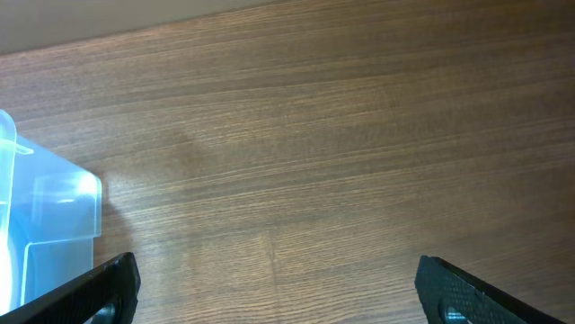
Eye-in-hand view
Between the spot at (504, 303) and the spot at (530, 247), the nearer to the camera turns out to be the spot at (504, 303).
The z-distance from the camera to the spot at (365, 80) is 36.3 cm.
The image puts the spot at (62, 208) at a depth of 25.7 cm.
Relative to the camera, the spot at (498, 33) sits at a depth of 38.3 cm.
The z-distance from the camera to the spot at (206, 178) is 32.7 cm.
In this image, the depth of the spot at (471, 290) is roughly 7.0 cm.
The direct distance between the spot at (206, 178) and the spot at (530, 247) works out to 35.7 cm.
